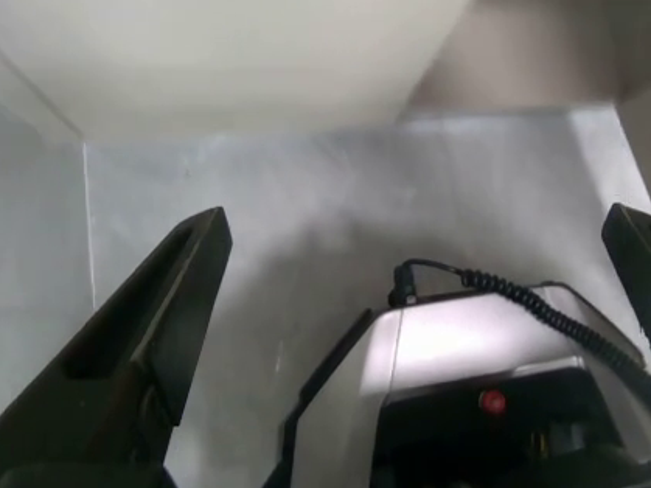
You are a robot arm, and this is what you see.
Q1. Work out how far the spot at (320, 264) is from the camera's viewpoint. [m] Round it.
A1. 0.78 m

Q2. Need depth of the spot at (167, 2) from the camera. [m] Round it.
A2. 0.40 m

Q3. Between the spot at (115, 238) and the spot at (407, 311), what's closest to the camera?
A3. the spot at (407, 311)

Q4. What's the depth of the spot at (634, 338) in this frame in m? Round it.
A4. 0.83 m

Q5. Estimate, in the real 3D scene, the distance from the spot at (167, 2) to the spot at (407, 311). [m] Round it.
A5. 0.38 m

